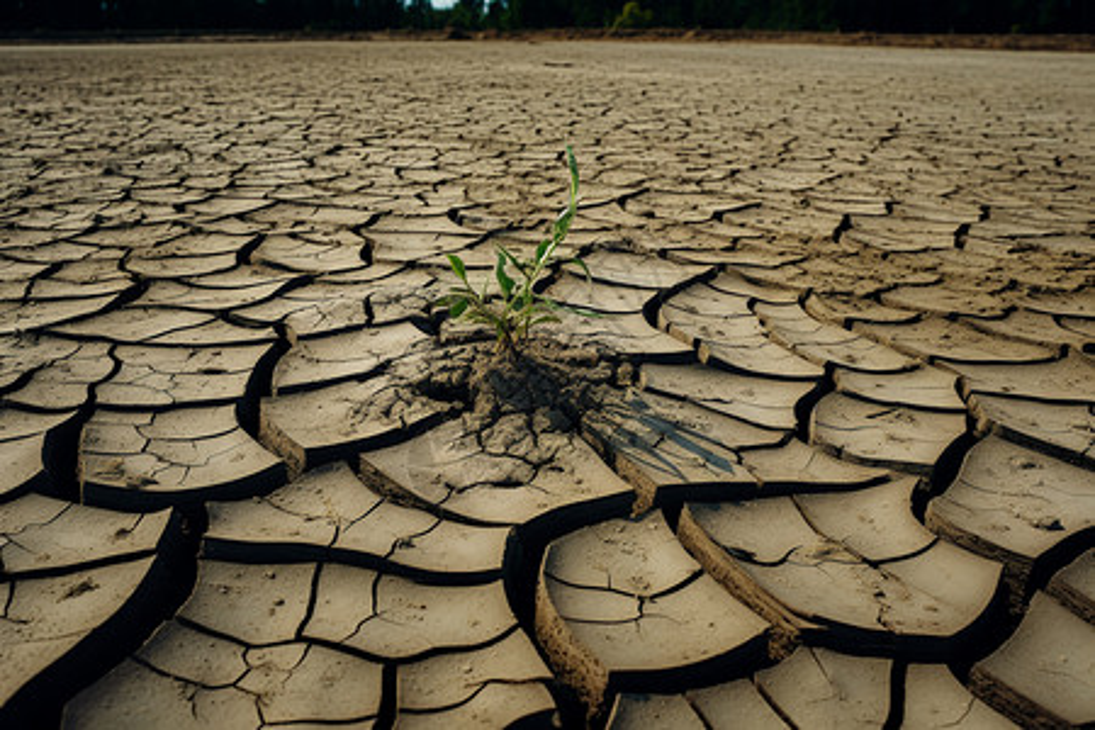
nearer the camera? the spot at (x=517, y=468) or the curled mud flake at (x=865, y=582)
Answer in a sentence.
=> The curled mud flake at (x=865, y=582) is closer.
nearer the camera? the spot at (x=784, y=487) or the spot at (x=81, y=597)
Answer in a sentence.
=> The spot at (x=81, y=597) is closer.
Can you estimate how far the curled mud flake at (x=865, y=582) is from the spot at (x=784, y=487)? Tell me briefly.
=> 0.117 m or so.
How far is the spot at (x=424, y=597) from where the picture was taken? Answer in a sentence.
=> It's 0.688 m away.
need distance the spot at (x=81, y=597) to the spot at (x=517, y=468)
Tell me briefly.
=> Close to 0.321 m.
